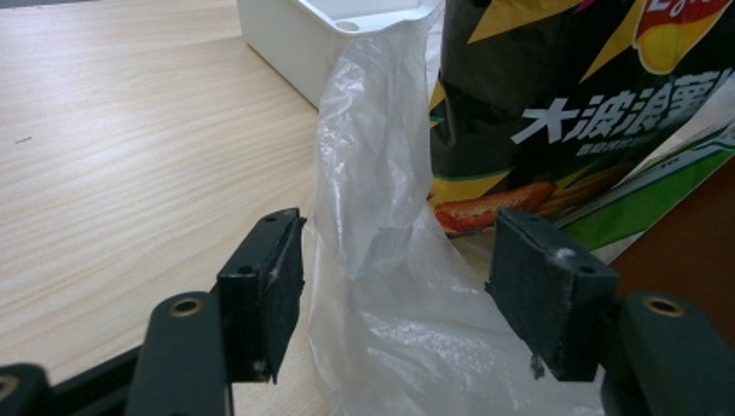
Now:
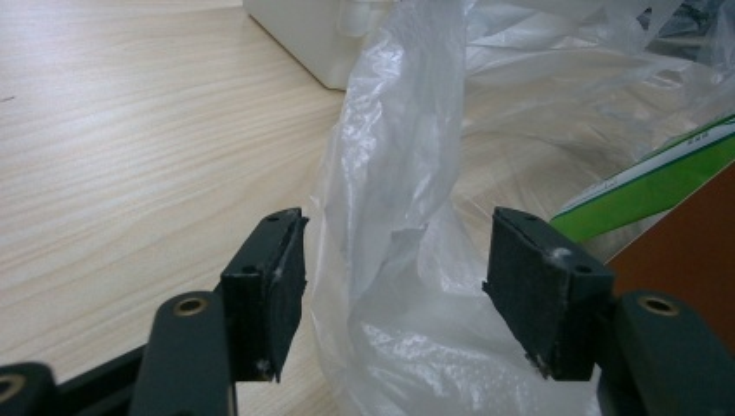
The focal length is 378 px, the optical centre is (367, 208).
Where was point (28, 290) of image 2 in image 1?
[48, 323]
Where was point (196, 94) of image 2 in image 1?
[199, 126]
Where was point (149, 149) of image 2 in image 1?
[156, 183]
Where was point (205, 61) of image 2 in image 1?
[207, 93]
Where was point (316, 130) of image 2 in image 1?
[313, 157]
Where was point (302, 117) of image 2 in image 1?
[300, 143]
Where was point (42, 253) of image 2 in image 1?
[60, 287]
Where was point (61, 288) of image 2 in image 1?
[78, 320]
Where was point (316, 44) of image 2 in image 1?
[312, 73]
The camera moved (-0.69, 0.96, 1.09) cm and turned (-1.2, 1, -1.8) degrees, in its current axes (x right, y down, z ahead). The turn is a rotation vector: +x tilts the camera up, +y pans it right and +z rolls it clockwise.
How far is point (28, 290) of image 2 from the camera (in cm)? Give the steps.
Match in image 1: (48, 323)
Lens distortion: small
Corrected for the turn = (48, 323) rotated by (1.2, -1, 1.8) degrees = (35, 306)
Shift in y = 306 - 290 = 16 px
Pixels from centre = 306 - 208 = 98 px
Depth = (focal length * move down - pixels from centre * move ahead) / shift = (378 * 0.96 - 98 * 1.09) / 16 = (362.88 - 106.82) / 16 = 256.06 / 16 = 16.0 cm
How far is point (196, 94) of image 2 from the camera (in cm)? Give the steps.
Match in image 1: (199, 126)
Lens distortion: small
Corrected for the turn = (199, 126) rotated by (1.2, -1, 1.8) degrees = (193, 112)
Shift in y = 112 - 94 = 18 px
Pixels from centre = 112 - 208 = -96 px
Depth = (focal length * move down - pixels from centre * move ahead) / shift = (378 * 0.96 - (-96) * 1.09) / 18 = (362.88 - (-104.64)) / 18 = 467.52 / 18 = 26.0 cm
